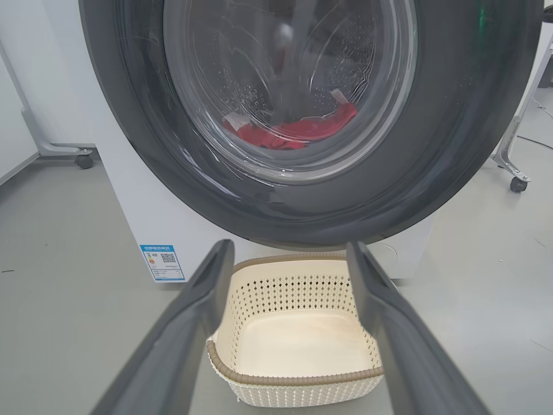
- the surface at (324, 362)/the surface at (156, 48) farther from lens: the surface at (324, 362)
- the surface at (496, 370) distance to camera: 44.8 cm
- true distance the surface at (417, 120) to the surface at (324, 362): 41.4 cm
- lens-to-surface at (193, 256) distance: 55.5 cm
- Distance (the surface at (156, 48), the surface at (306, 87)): 20.3 cm
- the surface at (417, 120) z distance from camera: 35.8 cm
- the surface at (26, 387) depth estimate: 45.3 cm
